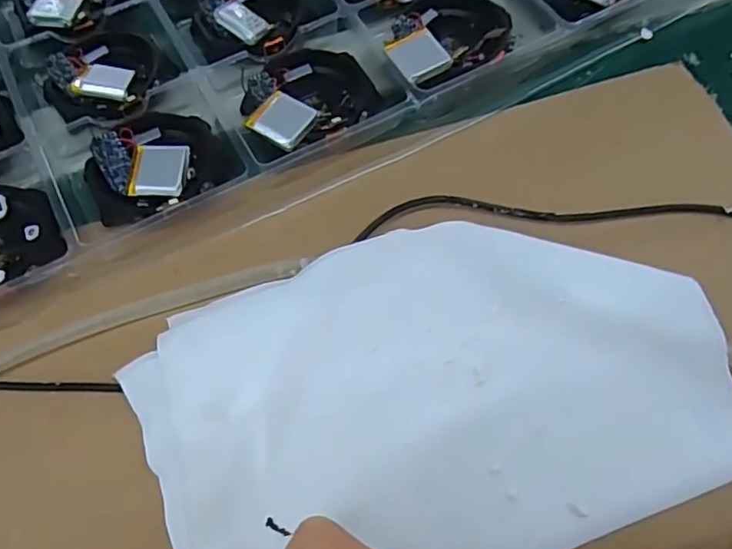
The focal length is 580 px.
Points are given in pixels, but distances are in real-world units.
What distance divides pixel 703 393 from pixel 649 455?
2.8 cm

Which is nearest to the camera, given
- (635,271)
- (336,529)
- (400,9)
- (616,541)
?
(336,529)

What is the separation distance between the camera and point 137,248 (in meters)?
0.220

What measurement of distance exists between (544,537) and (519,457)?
0.024 m

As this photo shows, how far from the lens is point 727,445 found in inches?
7.26

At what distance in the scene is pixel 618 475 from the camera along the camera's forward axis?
0.179 metres

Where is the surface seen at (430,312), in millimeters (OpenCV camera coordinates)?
(22, 13, 202)

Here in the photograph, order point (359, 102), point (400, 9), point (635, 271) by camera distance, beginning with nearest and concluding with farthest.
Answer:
point (635, 271), point (359, 102), point (400, 9)

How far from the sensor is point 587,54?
27.3cm

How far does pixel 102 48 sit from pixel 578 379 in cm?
24.3

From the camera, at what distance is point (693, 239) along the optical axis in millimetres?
224

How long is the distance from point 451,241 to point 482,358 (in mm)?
43

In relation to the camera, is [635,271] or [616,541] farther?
[635,271]

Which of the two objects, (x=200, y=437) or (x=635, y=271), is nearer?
(x=200, y=437)

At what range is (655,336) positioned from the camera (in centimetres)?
19.5

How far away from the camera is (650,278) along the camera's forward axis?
8.05 inches

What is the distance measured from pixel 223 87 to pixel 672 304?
19.8 centimetres

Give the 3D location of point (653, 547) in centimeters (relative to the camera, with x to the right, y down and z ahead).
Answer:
(8.5, 8.1, 17.6)

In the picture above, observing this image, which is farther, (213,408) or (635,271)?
(635,271)

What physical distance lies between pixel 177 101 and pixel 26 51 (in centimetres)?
8.3

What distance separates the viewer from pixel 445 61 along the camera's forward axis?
246 millimetres

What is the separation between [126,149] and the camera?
22.9 centimetres

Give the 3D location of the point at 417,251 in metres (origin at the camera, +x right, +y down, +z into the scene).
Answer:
(0.018, -0.008, 0.208)
